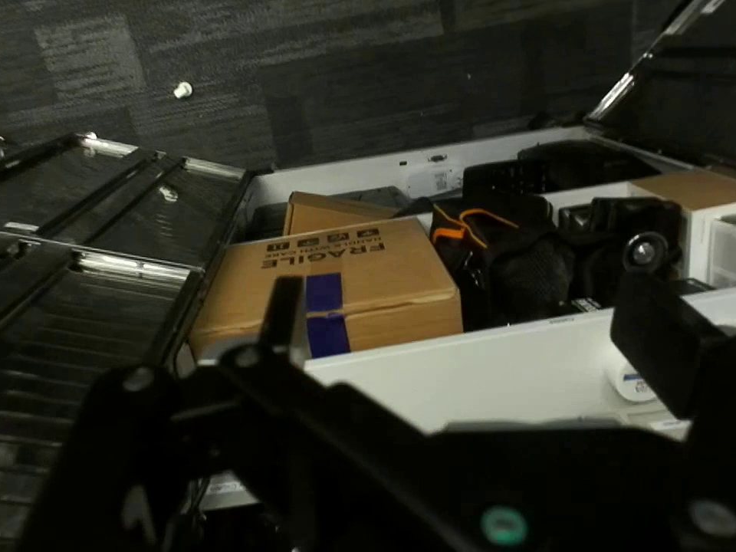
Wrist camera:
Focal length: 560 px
**What's the distance to the cardboard box located at (383,267) from the camera position?
(a) 82 centimeters (b) 59 centimeters**
a

**Is pixel (391,75) less than 80 centimeters from the camera?
(a) Yes (b) No**
b

**Distance between pixel (391,75) and the cardboard box located at (383,267) please
(a) 183 centimeters (b) 356 centimeters (c) 692 centimeters (d) 94 centimeters**
d

**Guess how far pixel (362,174) is from the lens.
(a) 465 centimeters (b) 313 centimeters (c) 142 centimeters (d) 211 centimeters**
c

**Give me the range from the camera to pixel (181,104).
(a) 159 centimeters (b) 242 centimeters**
a

**Say which is nearer to the lens: pixel (445,57) or pixel (534,267).
(a) pixel (534,267) (b) pixel (445,57)**
a

**which is nearer, pixel (221,36) or pixel (0,330)
(a) pixel (0,330) (b) pixel (221,36)**
a

